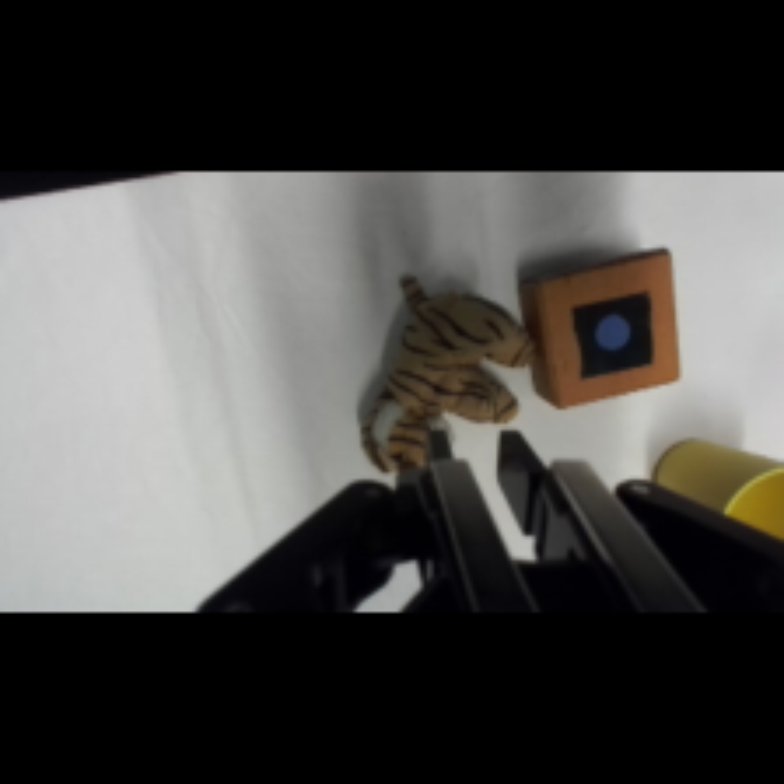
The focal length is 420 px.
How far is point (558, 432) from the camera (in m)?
0.333
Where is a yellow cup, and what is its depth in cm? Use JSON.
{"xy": [740, 481], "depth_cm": 26.9}
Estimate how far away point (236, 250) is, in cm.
29.2
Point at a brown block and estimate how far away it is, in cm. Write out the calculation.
Location: (575, 323)
Edges: (541, 346), (673, 314)
Span in the image = sqrt((673 - 541)^2 + (346 - 314)^2) = 136 px
Physical span ≈ 9.0 cm
Distance from the camera = focal length * physical span / span in the image = 420 * 9.0 / 136 = 27.8 cm
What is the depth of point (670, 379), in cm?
29.0
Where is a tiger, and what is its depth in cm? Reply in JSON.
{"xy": [435, 372], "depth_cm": 26.7}
